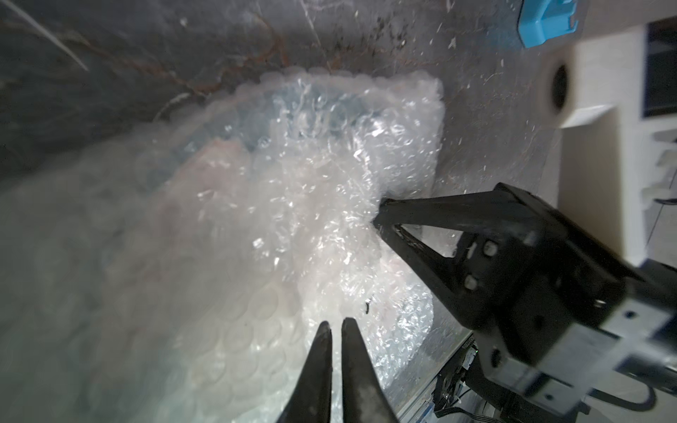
[INFO] gripper-frame vertical shift to the bubble wrap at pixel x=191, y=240: Up 3.7 cm
[INFO] jaw tips to the bubble wrap forward along the gripper's pointing direction: 1.2 cm
[INFO] sideways offset of the bubble wrap from fingertips: Left 5.5 cm
